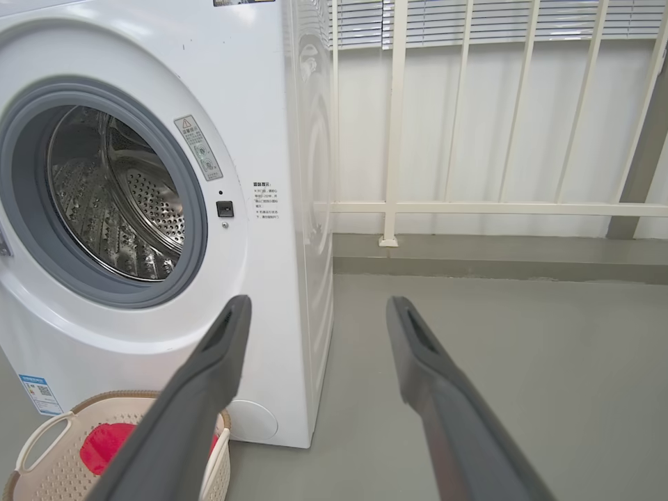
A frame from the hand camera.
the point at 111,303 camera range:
54.9 cm
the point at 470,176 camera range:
143.5 cm
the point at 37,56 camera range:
41.5 cm
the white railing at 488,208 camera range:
138.3 cm
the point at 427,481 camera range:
55.9 cm
